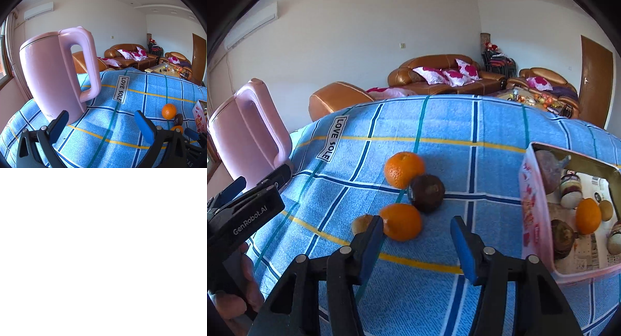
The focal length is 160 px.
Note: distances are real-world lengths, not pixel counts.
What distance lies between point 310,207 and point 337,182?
5.4 cm

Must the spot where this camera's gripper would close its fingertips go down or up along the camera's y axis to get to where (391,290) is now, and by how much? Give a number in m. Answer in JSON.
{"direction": "down", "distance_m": 0.056}

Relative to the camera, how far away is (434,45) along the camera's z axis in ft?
7.032

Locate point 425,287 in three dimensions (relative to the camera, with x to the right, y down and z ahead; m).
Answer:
(0.008, 0.088, 0.105)

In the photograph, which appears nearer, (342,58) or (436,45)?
(342,58)

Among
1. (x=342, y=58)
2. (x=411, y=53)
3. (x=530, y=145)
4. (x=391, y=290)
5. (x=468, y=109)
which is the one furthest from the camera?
(x=411, y=53)

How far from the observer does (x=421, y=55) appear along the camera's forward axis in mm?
2123

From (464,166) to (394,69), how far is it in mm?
2524

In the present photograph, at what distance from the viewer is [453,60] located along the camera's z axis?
2244 millimetres

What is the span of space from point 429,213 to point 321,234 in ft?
0.411

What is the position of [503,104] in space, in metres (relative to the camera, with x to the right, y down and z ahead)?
(0.134, -0.111, 0.196)

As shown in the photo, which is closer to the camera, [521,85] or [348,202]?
[348,202]

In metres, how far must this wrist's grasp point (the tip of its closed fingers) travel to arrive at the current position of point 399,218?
0.016

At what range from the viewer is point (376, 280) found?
11.3 cm

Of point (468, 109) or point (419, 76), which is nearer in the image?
point (468, 109)

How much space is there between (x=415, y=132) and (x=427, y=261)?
0.168m

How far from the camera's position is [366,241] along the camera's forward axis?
0.270ft

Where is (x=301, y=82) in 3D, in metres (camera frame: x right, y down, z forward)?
(-1.430, -1.198, 1.314)

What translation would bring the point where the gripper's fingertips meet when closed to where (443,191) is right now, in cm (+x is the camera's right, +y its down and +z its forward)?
(2.6, -2.3, 2.7)

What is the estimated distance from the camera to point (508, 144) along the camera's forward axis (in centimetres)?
18.5

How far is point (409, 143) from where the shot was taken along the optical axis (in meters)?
0.220

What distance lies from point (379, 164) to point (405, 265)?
143 millimetres

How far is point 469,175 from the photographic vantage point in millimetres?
185

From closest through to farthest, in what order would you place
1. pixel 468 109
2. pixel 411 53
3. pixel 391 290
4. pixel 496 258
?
1. pixel 496 258
2. pixel 391 290
3. pixel 468 109
4. pixel 411 53

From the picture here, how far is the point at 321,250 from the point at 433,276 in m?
0.119

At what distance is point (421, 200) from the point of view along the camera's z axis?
0.149m

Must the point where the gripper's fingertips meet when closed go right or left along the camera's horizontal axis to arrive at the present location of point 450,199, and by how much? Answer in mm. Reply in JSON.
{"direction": "right", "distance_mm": 36}
